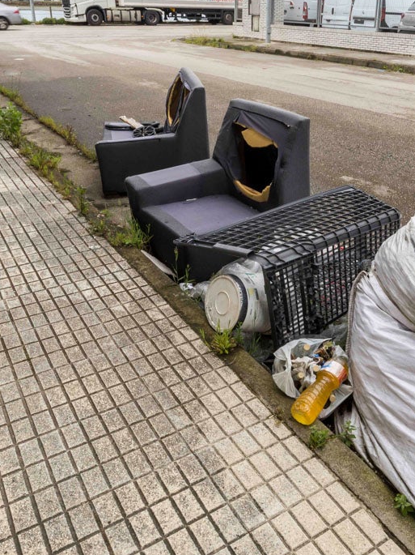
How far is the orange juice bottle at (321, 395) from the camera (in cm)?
232.0
